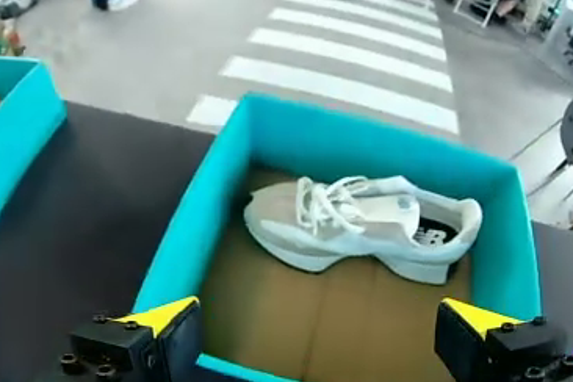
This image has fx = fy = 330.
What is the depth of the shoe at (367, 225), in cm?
38.3
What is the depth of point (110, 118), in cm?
51.7
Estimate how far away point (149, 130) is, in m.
0.512
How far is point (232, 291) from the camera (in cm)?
37.7
